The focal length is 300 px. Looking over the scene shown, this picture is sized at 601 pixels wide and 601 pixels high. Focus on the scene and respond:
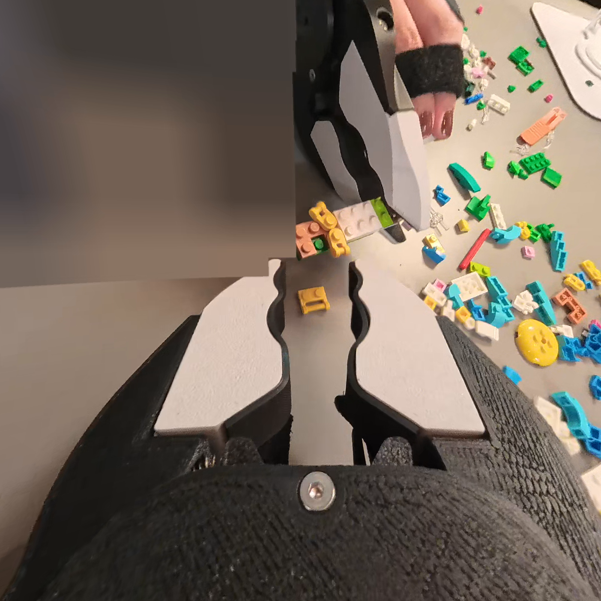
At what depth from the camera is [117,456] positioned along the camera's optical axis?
0.203 feet

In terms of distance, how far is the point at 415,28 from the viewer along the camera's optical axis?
136mm

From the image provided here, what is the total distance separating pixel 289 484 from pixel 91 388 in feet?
0.439

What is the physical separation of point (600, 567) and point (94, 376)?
6.87 inches

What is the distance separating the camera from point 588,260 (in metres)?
0.232

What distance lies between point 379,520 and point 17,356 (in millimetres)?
171

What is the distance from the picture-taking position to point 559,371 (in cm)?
19.7

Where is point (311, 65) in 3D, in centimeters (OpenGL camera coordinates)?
(0.6, 12.9, -15.6)

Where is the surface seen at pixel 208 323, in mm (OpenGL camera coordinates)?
(-26, -6, -91)

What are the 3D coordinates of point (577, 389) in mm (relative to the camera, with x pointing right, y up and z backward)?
(187, -59, -195)

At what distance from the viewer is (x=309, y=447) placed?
6.16 inches

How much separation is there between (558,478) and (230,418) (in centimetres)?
6.3

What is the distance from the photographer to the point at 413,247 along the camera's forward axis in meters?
0.208

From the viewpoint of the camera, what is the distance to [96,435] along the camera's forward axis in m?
0.065

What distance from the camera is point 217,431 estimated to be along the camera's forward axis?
0.065 m

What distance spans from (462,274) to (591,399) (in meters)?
0.117

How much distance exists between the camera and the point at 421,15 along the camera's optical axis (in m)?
0.138

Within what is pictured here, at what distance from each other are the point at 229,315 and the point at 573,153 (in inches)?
15.44
